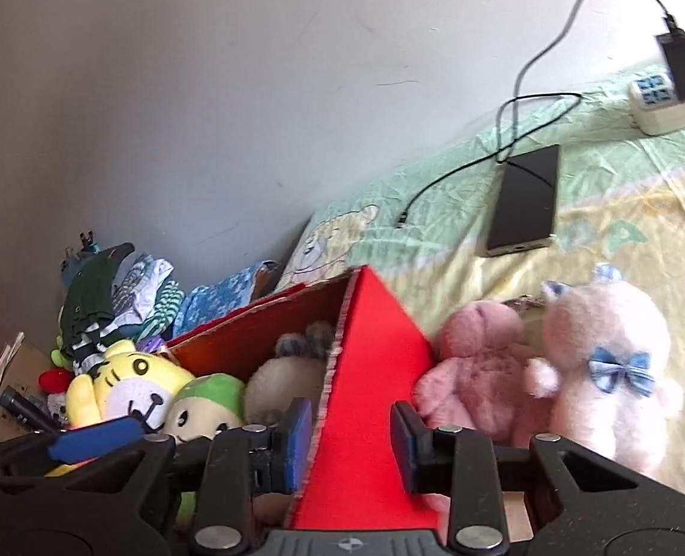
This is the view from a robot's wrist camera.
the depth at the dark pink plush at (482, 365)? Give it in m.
0.277 metres from the camera.
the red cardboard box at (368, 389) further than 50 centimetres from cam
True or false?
false
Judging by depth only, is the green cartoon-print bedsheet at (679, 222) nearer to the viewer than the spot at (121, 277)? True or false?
true
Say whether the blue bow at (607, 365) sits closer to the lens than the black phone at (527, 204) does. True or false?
true
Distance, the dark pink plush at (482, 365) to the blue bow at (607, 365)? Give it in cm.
My estimate is 8.7 centimetres.
